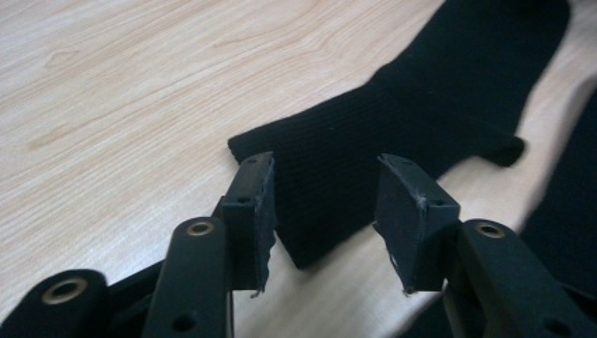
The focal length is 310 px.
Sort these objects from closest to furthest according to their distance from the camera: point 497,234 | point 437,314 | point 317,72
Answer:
point 497,234, point 437,314, point 317,72

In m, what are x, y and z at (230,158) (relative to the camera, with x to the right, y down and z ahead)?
(-0.035, -0.006, 0.158)

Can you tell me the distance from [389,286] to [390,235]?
46mm

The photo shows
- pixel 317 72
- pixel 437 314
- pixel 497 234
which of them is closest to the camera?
pixel 497 234

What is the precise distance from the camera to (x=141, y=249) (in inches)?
5.24

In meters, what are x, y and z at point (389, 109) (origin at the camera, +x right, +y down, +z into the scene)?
(0.052, -0.035, 0.176)

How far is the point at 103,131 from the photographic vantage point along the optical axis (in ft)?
0.542

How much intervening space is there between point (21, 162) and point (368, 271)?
179 millimetres

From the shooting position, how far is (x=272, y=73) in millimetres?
191

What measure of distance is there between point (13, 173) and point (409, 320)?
197 millimetres

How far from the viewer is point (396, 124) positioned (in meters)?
0.170

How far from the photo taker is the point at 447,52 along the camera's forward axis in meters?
0.200

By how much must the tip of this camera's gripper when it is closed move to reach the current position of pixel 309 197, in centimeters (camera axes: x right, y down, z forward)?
(-0.5, 0.5, 2.0)

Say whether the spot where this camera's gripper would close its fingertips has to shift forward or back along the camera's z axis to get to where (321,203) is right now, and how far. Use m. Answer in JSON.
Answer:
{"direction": "forward", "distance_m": 0.019}

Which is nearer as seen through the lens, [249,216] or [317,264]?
[249,216]

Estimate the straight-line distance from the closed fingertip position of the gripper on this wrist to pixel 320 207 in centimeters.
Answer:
2.0

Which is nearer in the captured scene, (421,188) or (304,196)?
(421,188)

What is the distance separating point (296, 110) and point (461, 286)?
12.8cm

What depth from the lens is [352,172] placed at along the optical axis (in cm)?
14.7

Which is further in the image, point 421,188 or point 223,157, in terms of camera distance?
point 223,157

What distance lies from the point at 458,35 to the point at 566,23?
0.090 m

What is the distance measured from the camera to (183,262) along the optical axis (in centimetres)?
6.1

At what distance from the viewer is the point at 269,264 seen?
132mm

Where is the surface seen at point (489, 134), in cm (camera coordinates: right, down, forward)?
(10.3, -1.9, 16.4)

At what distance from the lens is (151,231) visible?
0.137m

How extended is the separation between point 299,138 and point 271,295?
76 mm

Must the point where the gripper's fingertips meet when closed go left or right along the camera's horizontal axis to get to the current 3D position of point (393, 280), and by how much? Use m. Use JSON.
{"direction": "right", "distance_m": 0.031}
